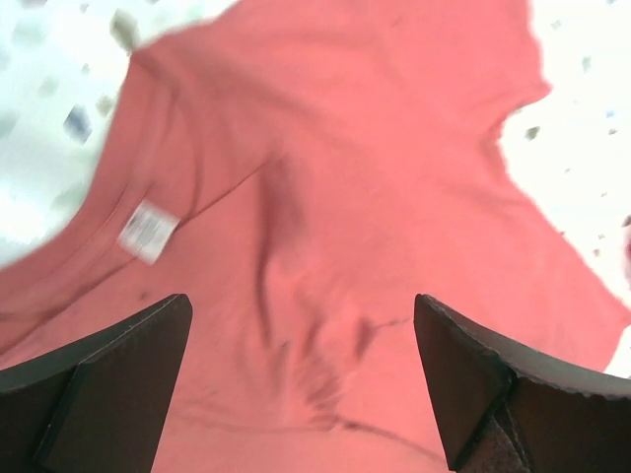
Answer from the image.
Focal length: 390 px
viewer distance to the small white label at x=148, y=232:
23.5 cm
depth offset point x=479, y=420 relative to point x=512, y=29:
-24.7 cm
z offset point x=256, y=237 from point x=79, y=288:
4.3 cm
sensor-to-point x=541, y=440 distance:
6.5 cm
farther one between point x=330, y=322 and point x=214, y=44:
point x=330, y=322
